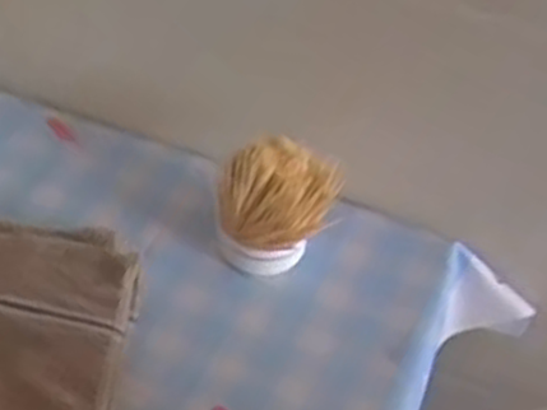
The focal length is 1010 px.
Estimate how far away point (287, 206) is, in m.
0.602
